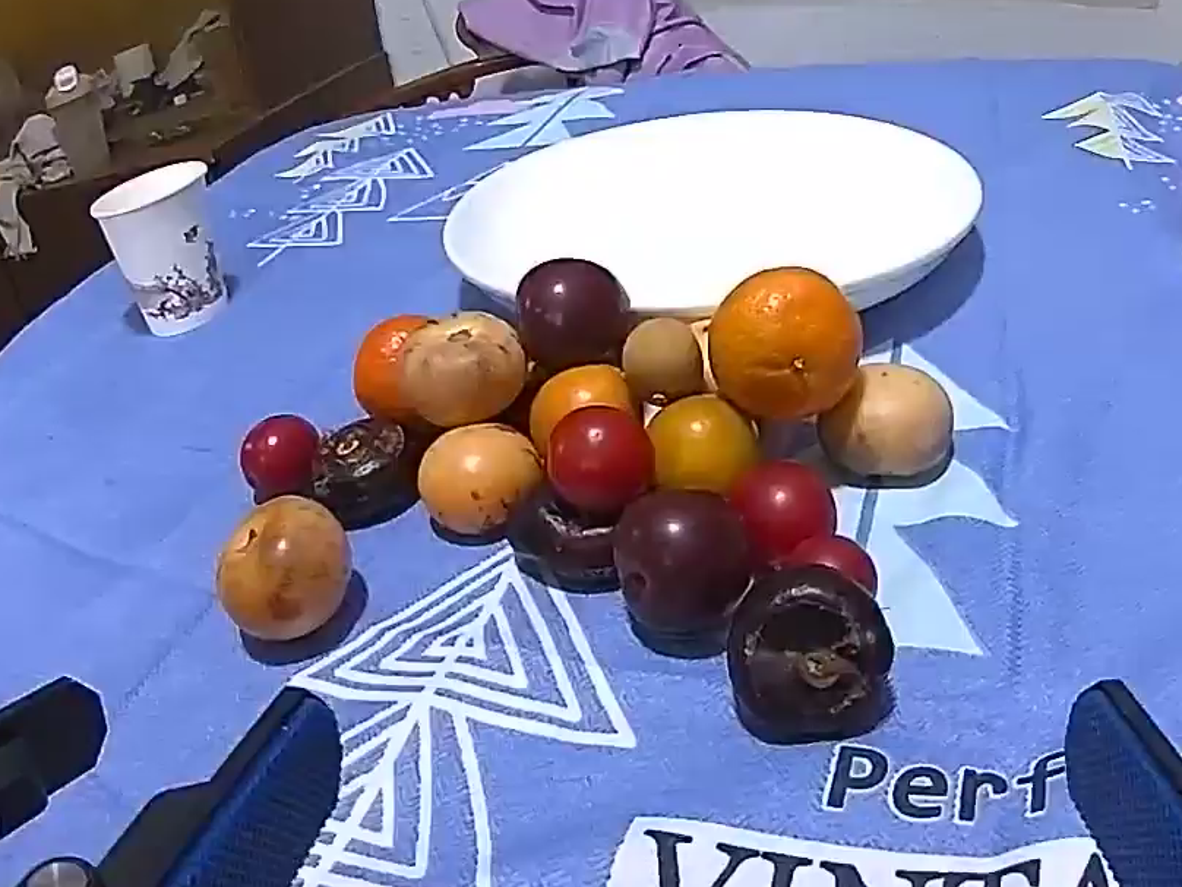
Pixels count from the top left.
The pale round fruit at (893, 428): how wide? (Unit: cm) Just the number. -> 4.3
Let me check the distance from the pale round fruit at (893, 428) to the white plate at (689, 204). (Unit: cm) Just the number. -> 24.5
Given the paper cup at (154, 217) and the pale round fruit at (893, 428), return the one closer to the camera. -> pale round fruit
